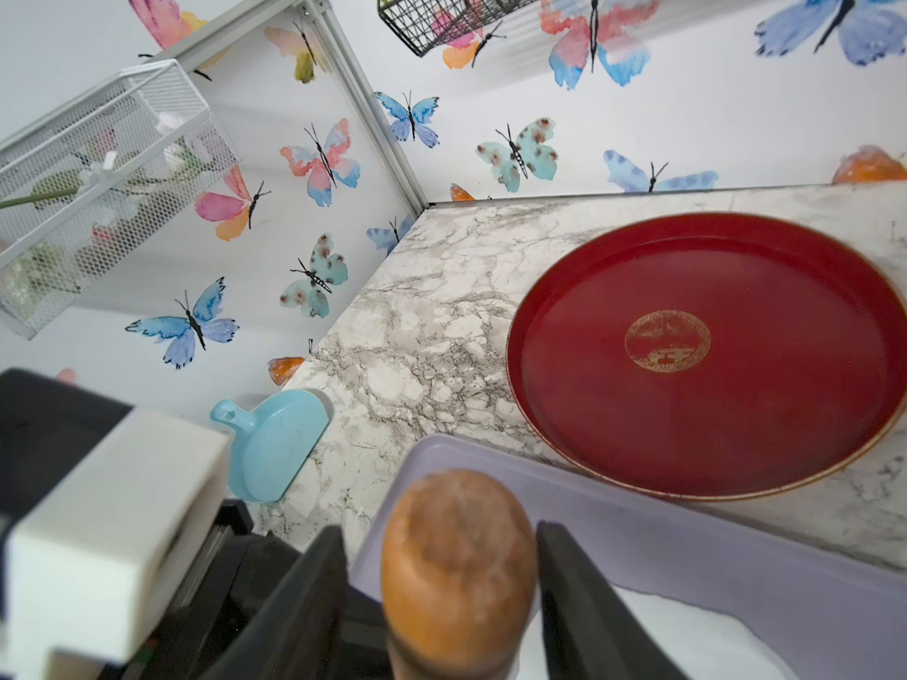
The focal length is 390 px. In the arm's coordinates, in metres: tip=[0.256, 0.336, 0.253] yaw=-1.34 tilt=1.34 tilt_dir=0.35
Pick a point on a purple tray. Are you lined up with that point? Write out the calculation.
Purple tray: pixel (844, 618)
Where the gripper would land if lowered vertically: (434, 552)
Offset right in the image: about 0.139 m
Offset up in the image: about 0.028 m (measured parallel to the ground, though from here the point appears below the landing spot)
Image right, in the arm's axes = (cos(yaw), sin(yaw)) = (cos(-1.34), sin(-1.34)) = (0.229, -0.973)
Image up, in the arm's axes = (-sin(yaw), cos(yaw)) = (0.973, 0.229)
Move = offset right * image right + offset up * image up = 0.139 * (0.229, -0.973) + 0.028 * (0.973, 0.229) = (0.059, -0.129) m
Target = tip + move = (0.256, 0.336) + (0.059, -0.129) = (0.315, 0.207) m
Distance to move = sqrt(0.059^2 + (-0.129)^2) = 0.142 m
Lined up (within 0.02 m)? 0.142 >= 0.02, so no
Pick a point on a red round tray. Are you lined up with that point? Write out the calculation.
Red round tray: pixel (713, 355)
Where the gripper would land if lowered vertically: (434, 552)
Offset right in the image: about 0.159 m
Offset up in the image: about 0.208 m
Image right, in the arm's axes = (cos(yaw), sin(yaw)) = (cos(-1.34), sin(-1.34)) = (0.229, -0.973)
Image up, in the arm's axes = (-sin(yaw), cos(yaw)) = (0.973, 0.229)
Move = offset right * image right + offset up * image up = 0.159 * (0.229, -0.973) + 0.208 * (0.973, 0.229) = (0.239, -0.107) m
Target = tip + move = (0.256, 0.336) + (0.239, -0.107) = (0.495, 0.229) m
Distance to move = sqrt(0.239^2 + (-0.107)^2) = 0.262 m
Lined up (within 0.02 m)? 0.262 >= 0.02, so no
